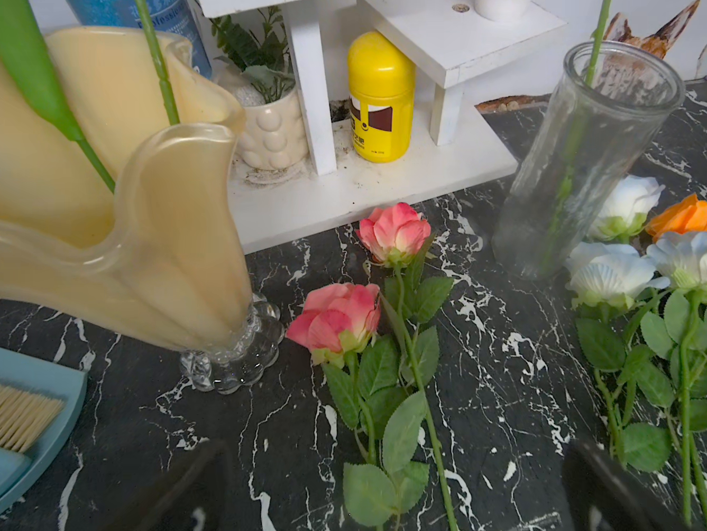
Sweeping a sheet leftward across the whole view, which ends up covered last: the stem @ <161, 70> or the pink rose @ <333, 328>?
the stem
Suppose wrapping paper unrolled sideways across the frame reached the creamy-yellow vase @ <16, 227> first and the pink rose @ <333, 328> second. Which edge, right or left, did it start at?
left
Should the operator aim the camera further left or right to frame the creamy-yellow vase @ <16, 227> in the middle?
left
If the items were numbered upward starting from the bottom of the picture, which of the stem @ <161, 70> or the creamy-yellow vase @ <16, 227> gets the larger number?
the stem
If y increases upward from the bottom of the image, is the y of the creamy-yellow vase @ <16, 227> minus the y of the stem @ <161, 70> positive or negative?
negative
